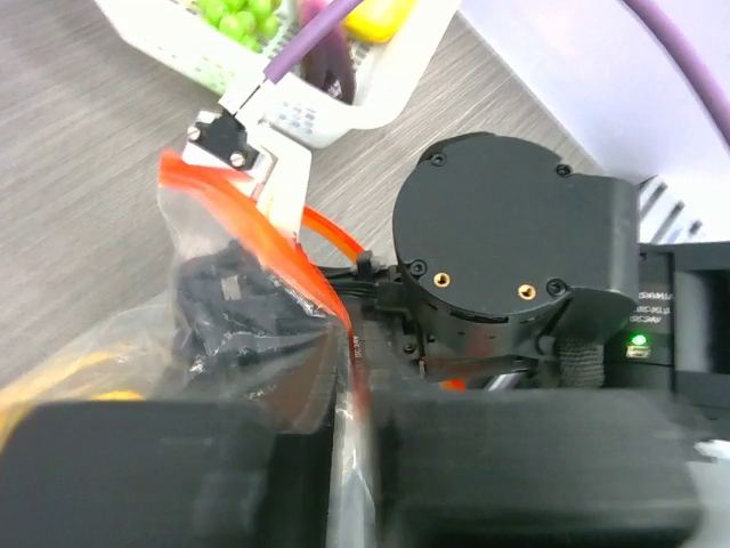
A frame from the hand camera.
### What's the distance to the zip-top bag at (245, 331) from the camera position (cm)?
It's 16.7 cm away.

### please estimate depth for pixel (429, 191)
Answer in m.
It's about 0.128 m away.

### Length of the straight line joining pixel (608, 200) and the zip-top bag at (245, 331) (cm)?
They're about 12.6 cm apart.

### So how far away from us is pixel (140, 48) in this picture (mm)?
Roughly 358 mm from the viewpoint.

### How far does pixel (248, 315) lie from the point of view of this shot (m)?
The depth is 0.165 m.

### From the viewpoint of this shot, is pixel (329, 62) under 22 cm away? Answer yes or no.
no

